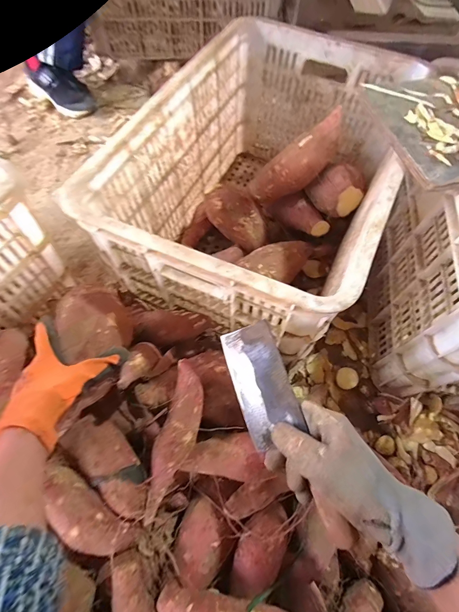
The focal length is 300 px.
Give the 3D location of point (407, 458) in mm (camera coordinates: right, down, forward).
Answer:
(280, 240, 478)

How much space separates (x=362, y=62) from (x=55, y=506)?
79.4 centimetres

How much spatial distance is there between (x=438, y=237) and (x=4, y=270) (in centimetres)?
59.9

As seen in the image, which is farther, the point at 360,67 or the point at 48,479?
the point at 360,67

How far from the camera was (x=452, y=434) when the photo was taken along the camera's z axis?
48.7cm

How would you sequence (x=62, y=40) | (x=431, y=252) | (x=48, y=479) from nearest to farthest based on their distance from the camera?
(x=48, y=479) < (x=431, y=252) < (x=62, y=40)

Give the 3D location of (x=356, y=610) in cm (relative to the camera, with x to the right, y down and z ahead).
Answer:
(14.4, 34.6, 34.5)

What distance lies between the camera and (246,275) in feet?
1.015

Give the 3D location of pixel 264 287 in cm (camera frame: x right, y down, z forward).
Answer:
(3.5, -1.8, 30.4)

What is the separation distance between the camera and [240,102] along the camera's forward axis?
0.669m

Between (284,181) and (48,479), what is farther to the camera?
(284,181)

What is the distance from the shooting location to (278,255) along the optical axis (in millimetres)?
557

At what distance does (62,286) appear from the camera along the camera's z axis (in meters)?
0.521

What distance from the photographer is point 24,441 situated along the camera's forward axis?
0.258 meters

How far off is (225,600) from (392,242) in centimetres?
57.1

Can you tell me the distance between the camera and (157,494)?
0.343 meters

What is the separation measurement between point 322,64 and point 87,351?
25.19 inches

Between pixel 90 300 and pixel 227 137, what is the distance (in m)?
0.506

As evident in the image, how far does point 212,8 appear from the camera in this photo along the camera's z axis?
0.793 metres

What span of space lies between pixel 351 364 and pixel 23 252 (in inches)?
22.15

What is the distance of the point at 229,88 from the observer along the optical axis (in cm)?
60.8

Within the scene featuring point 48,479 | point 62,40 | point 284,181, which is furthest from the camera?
point 62,40

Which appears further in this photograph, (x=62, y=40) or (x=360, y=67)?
(x=62, y=40)
